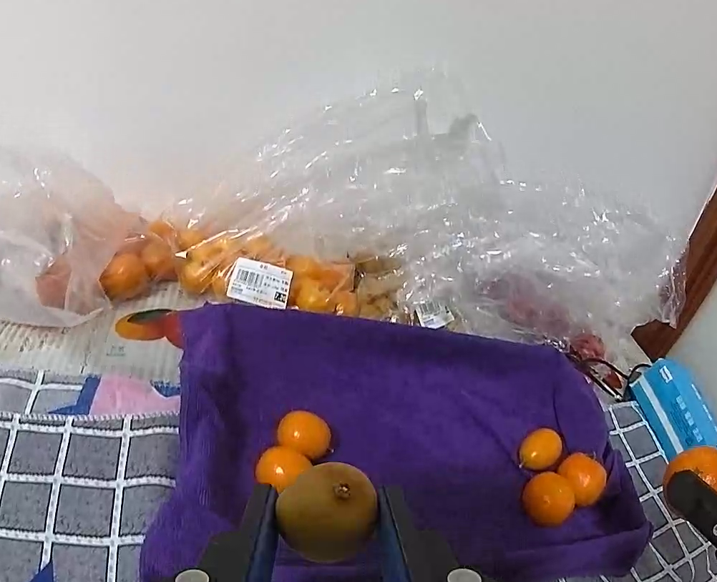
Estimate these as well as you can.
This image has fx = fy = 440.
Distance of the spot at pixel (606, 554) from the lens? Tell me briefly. 236 mm from the camera.
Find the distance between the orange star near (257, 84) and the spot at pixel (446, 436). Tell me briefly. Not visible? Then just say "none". none
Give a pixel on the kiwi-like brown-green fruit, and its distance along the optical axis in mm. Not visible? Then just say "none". (328, 510), 95 mm
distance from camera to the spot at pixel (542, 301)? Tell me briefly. I'd say 395 mm.
